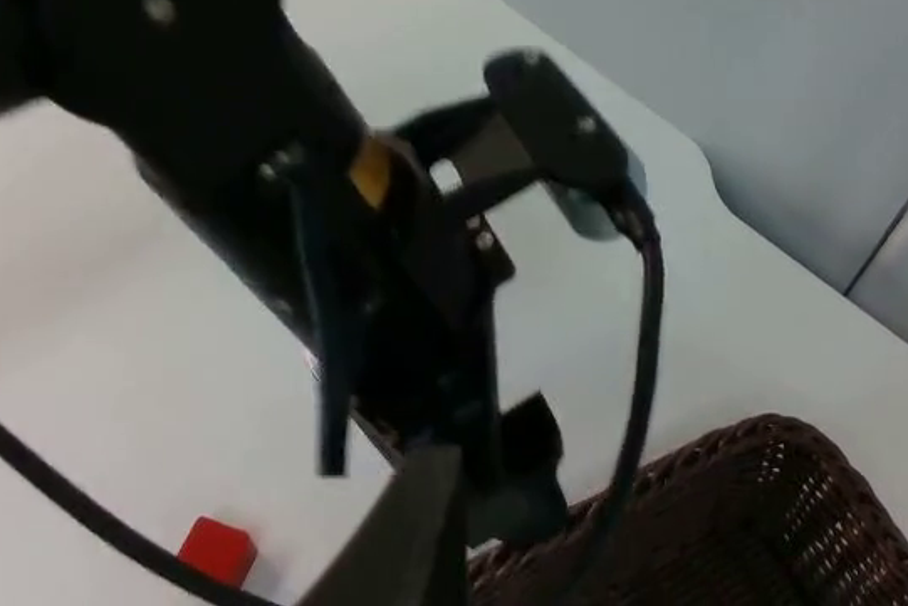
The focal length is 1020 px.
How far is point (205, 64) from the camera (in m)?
0.230
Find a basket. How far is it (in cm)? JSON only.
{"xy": [756, 516], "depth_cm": 55.8}
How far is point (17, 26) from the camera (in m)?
0.210
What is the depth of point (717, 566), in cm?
54.6
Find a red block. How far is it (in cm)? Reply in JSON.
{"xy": [219, 549], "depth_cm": 51.6}
